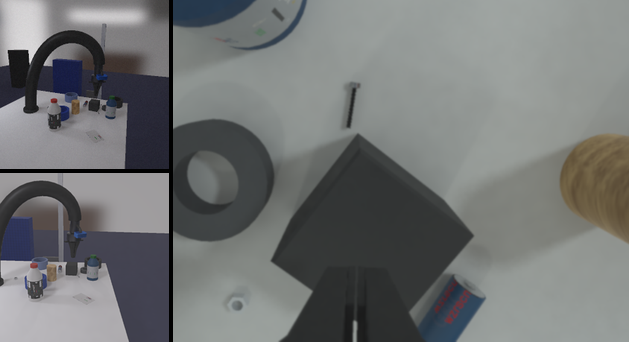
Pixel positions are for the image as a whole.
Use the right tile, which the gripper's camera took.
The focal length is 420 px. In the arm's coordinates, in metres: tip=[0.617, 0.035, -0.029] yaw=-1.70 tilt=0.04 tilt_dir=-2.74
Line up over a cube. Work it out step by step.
Cube: at (371, 225)
Going straight down, the gripper lands at: (354, 248)
Error right in the picture ≈ 0.007 m
Error up in the picture ≈ 0.010 m
Picture right, in the arm's axes = (cos(yaw), sin(yaw)) = (cos(-1.70), sin(-1.70)) = (-0.129, -0.992)
Picture up, in the arm's axes = (-sin(yaw), cos(yaw)) = (0.992, -0.129)
Move = error right × picture right + error up × picture up = 0.007 × (-0.129, -0.992) + 0.010 × (0.992, -0.129) = (0.009, -0.008) m
Target = tip + move = (0.617, 0.035) + (0.009, -0.008) = (0.626, 0.027) m
Distance to move = √(0.009² + (-0.008)²) = 0.012 m
Already lined up (within 0.02 m)? 0.012 < 0.02, so yes
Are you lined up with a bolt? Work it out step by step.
Bolt: at (351, 107)
Going straight down, the gripper lands at: (354, 248)
Error right in the picture ≈ -0.003 m
Error up in the picture ≈ 0.054 m
Picture right, in the arm's axes = (cos(yaw), sin(yaw)) = (cos(-1.70), sin(-1.70)) = (-0.129, -0.992)
Picture up, in the arm's axes = (-sin(yaw), cos(yaw)) = (0.992, -0.129)
Move = error right × picture right + error up × picture up = -0.003 × (-0.129, -0.992) + 0.054 × (0.992, -0.129) = (0.054, -0.004) m
Target = tip + move = (0.617, 0.035) + (0.054, -0.004) = (0.671, 0.031) m
Distance to move = √(0.054² + (-0.004)²) = 0.054 m
Lined up (within 0.02 m)? 0.054 ≥ 0.02, so no
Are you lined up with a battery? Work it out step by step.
Battery: at (451, 311)
Going straight down, the gripper lands at: (354, 248)
Error right in the picture ≈ 0.052 m
Error up in the picture ≈ -0.050 m
Picture right, in the arm's axes = (cos(yaw), sin(yaw)) = (cos(-1.70), sin(-1.70)) = (-0.129, -0.992)
Picture up, in the arm's axes = (-sin(yaw), cos(yaw)) = (0.992, -0.129)
Move = error right × picture right + error up × picture up = 0.052 × (-0.129, -0.992) + (-0.050) × (0.992, -0.129) = (-0.056, -0.045) m
Target = tip + move = (0.617, 0.035) + (-0.056, -0.045) = (0.561, -0.010) m
Distance to move = √((-0.056)² + (-0.045)²) = 0.072 m
Lined up (within 0.02 m)? 0.072 ≥ 0.02, so no
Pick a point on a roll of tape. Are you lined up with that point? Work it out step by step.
Roll of tape: at (179, 193)
Going straight down, the gripper lands at: (354, 248)
Error right in the picture ≈ -0.088 m
Error up in the picture ≈ 0.010 m
Picture right, in the arm's axes = (cos(yaw), sin(yaw)) = (cos(-1.70), sin(-1.70)) = (-0.129, -0.992)
Picture up, in the arm's axes = (-sin(yaw), cos(yaw)) = (0.992, -0.129)
Move = error right × picture right + error up × picture up = -0.088 × (-0.129, -0.992) + 0.010 × (0.992, -0.129) = (0.021, 0.086) m
Target = tip + move = (0.617, 0.035) + (0.021, 0.086) = (0.638, 0.121) m
Distance to move = √(0.021² + 0.086²) = 0.089 m
Lined up (within 0.02 m)? 0.089 ≥ 0.02, so no
